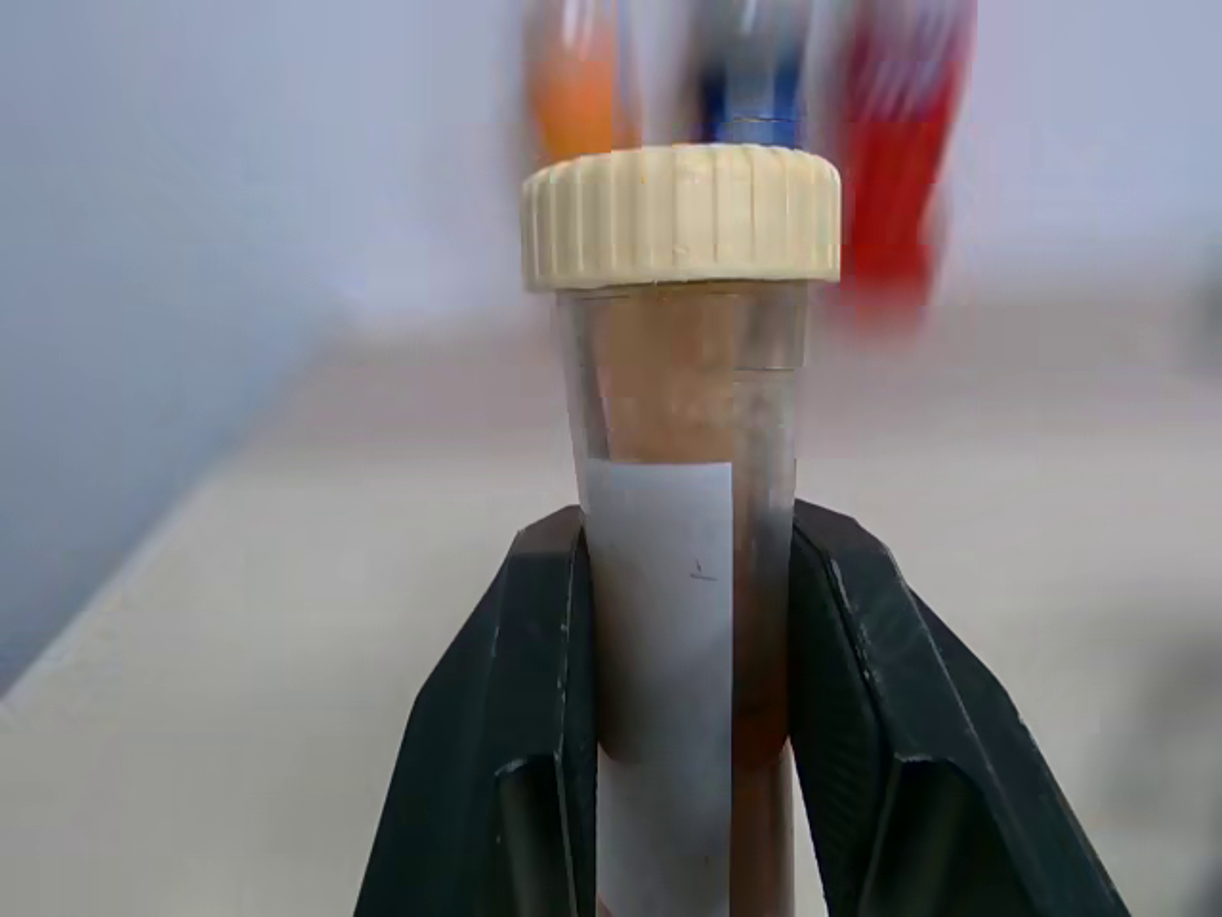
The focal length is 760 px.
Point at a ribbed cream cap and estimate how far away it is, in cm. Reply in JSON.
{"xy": [718, 211], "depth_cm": 6.6}
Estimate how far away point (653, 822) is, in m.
0.08
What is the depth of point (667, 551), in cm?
7.4
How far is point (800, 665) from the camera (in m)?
0.08
